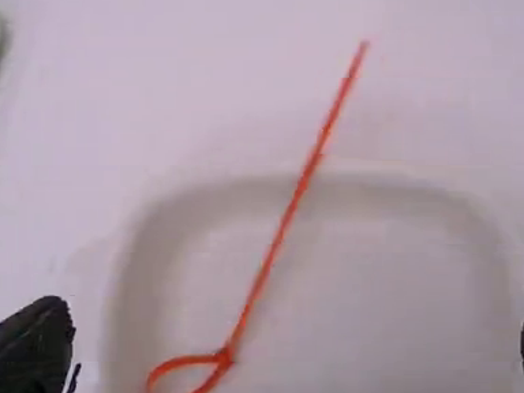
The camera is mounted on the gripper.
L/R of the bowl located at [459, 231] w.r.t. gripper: right
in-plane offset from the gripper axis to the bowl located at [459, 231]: 3 in right, then 3 in down
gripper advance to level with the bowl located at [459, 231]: 6 in
